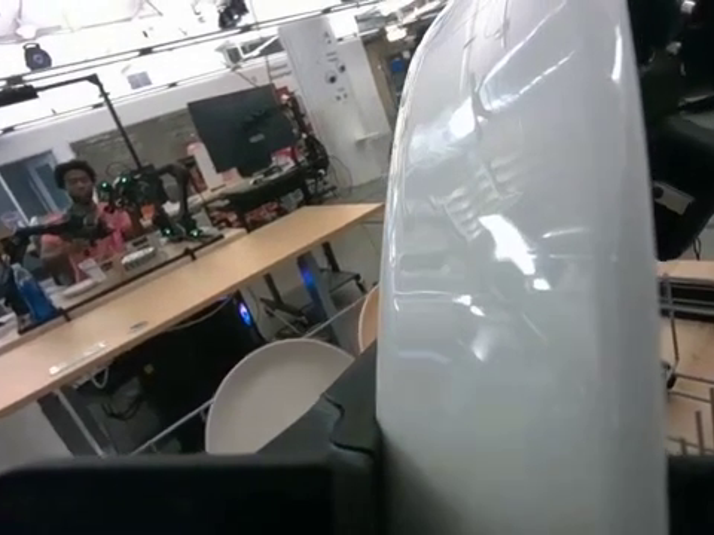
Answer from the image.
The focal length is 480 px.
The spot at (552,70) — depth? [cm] Approx. 6.9 centimetres.
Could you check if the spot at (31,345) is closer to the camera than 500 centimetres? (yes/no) Yes.
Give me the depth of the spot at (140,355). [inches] Approx. 83.6 inches.
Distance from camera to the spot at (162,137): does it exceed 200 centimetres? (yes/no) Yes.
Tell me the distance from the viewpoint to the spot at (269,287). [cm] Approx. 342.1 centimetres.
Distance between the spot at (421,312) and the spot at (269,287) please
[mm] Approx. 3407 millimetres.
